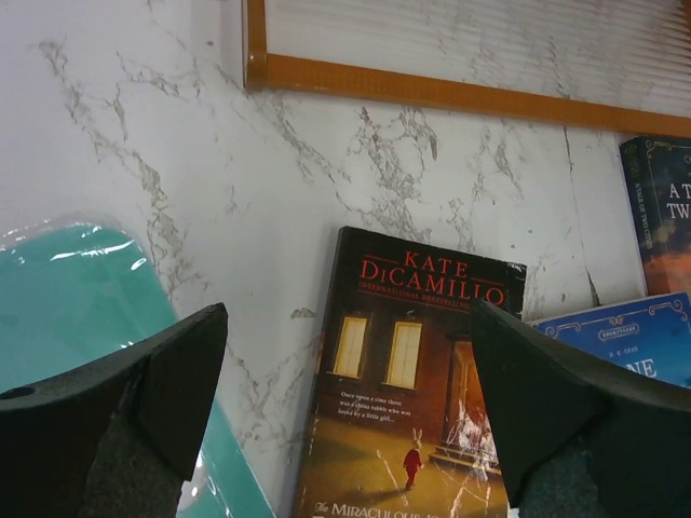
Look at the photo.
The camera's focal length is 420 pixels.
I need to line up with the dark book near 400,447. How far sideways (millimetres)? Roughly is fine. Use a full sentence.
Relative to the jaws, the side-to-side position of the dark book near 400,447 is 30mm to the right.
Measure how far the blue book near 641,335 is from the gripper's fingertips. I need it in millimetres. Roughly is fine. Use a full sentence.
The blue book near 641,335 is located 278mm from the end effector's fingertips.
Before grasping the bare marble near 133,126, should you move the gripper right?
no
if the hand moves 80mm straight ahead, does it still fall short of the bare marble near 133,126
yes
